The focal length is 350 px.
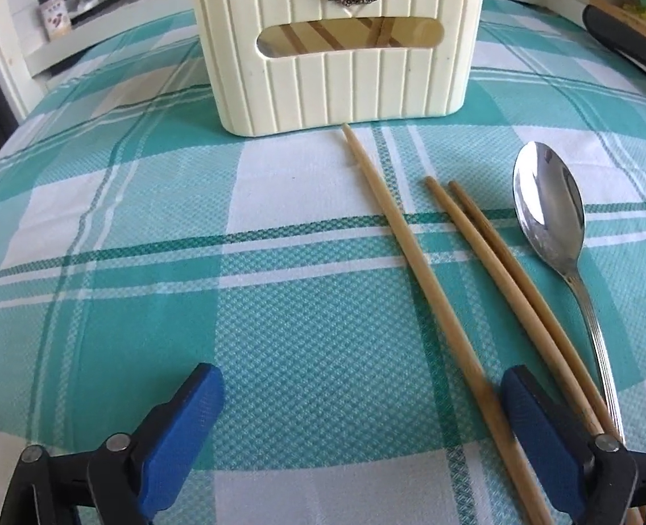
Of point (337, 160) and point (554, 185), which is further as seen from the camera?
point (337, 160)

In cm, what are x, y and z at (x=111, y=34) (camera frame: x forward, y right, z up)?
(44.2, -39.0, 40.2)

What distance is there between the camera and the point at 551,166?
13.7cm

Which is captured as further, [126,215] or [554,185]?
[126,215]

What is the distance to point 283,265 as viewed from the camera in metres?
0.143

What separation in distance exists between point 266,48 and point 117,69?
32.1 cm

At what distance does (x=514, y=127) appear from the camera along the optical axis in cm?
19.4

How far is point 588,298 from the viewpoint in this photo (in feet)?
0.384

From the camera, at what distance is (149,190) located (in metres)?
0.180

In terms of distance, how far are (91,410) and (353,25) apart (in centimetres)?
21.0

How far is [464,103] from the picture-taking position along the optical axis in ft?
0.694

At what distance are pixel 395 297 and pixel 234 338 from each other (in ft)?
0.204

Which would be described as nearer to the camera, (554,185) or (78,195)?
(554,185)

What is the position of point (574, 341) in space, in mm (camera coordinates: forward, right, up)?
(110, 98, -31)

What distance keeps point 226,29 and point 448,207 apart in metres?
0.139

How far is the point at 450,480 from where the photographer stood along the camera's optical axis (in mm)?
88

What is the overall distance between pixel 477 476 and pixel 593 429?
46mm

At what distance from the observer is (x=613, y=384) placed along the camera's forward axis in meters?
0.095

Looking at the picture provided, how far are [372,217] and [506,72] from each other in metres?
0.223

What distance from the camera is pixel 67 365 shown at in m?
0.121

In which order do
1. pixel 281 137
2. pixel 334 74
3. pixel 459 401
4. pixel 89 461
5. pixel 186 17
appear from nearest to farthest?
pixel 89 461, pixel 459 401, pixel 334 74, pixel 281 137, pixel 186 17

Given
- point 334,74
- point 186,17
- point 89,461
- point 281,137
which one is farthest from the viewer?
point 186,17

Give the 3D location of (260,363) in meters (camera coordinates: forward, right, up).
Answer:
(0.119, -0.023, -0.035)
